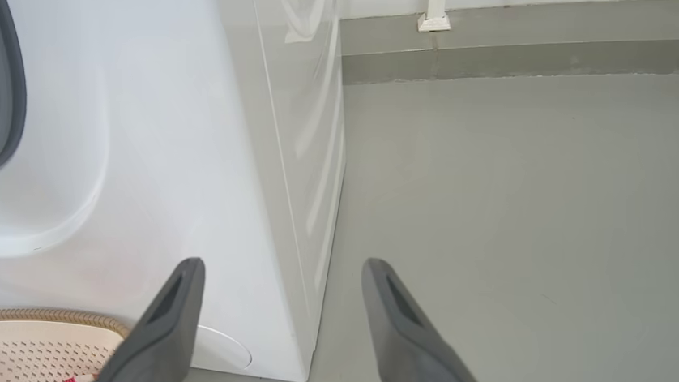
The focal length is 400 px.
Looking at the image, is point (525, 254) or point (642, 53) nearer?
point (525, 254)

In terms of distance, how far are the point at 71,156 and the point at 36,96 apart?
4.5cm

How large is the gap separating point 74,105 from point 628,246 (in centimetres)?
63.0

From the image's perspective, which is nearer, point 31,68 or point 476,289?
point 31,68

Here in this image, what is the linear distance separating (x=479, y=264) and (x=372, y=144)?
1.002ft

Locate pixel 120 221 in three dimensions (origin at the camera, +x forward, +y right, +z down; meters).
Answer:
(0.258, -0.154, 0.022)

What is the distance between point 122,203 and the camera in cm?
24.5

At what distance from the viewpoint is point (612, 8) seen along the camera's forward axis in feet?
3.179

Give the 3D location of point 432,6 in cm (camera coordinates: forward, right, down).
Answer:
(90.4, 19.6, -39.4)

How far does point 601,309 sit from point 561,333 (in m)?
0.061

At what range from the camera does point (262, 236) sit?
0.251 meters

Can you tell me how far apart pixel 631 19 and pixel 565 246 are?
65.0 cm

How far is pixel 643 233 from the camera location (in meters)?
0.566

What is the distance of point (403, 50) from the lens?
2.875 ft

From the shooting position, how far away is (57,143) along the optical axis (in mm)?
240

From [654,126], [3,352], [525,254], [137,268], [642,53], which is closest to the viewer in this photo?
[137,268]

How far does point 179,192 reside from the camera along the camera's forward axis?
23.3cm

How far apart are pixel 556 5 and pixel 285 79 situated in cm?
97.5

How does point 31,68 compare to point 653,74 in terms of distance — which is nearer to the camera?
point 31,68

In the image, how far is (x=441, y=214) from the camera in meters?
0.611

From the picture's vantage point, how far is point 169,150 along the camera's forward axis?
0.695ft

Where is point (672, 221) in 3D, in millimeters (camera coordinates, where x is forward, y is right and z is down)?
(581, 435, 40)

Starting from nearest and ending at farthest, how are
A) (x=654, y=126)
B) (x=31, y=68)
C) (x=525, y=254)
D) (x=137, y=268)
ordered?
(x=31, y=68)
(x=137, y=268)
(x=525, y=254)
(x=654, y=126)
